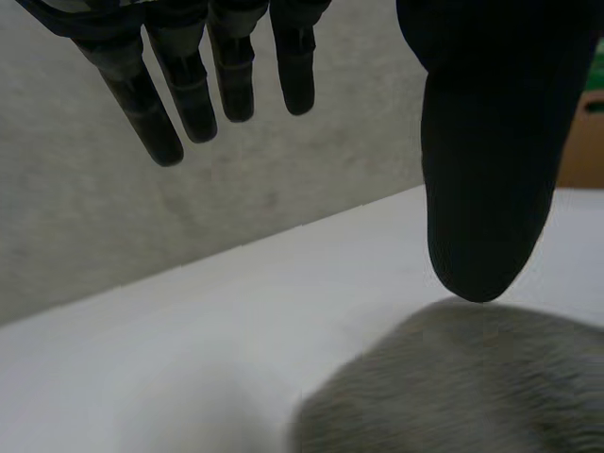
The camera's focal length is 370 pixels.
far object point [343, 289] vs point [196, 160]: point [196, 160]
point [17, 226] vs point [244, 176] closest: point [17, 226]
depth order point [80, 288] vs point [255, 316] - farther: point [80, 288]
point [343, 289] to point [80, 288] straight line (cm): 44
